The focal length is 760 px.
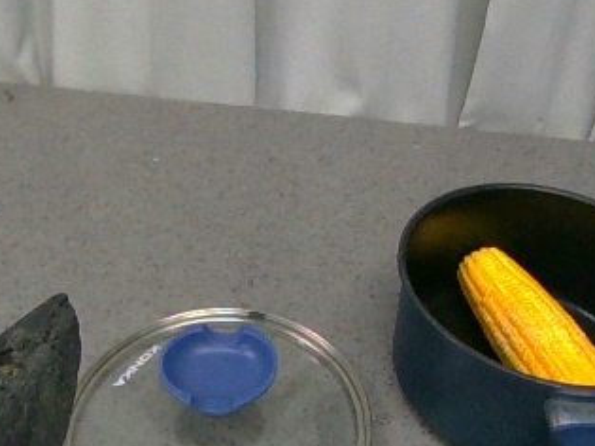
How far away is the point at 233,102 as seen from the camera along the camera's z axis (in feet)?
2.424

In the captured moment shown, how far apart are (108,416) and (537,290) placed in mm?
260

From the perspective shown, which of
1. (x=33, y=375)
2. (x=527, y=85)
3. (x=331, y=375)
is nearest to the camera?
(x=33, y=375)

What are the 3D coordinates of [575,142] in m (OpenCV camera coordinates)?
(0.266, -0.077, 0.709)

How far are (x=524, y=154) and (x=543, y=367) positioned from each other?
338 millimetres

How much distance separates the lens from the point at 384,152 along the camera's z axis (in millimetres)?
681

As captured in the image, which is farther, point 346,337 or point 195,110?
point 195,110

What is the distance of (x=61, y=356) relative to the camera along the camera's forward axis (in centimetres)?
9.2

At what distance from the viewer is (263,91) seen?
736 millimetres

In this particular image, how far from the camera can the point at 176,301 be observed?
513 mm

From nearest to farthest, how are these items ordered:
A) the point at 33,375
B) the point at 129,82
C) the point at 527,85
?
1. the point at 33,375
2. the point at 527,85
3. the point at 129,82

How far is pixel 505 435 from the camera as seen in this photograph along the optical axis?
1.277 feet

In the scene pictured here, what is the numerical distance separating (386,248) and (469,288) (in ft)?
0.353

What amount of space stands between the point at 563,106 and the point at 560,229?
0.256 metres

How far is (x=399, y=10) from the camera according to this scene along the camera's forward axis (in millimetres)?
655

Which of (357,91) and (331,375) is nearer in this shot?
(331,375)

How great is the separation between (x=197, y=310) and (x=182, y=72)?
30.6 cm

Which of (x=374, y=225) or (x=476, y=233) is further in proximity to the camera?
(x=374, y=225)

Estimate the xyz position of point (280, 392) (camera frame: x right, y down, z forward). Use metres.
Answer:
(-0.010, 0.100, 0.452)

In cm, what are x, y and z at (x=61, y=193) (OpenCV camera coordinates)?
(-19.0, -2.4, 61.1)

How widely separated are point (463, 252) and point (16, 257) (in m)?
0.314

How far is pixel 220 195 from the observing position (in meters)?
0.615

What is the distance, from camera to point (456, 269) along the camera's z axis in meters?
0.499
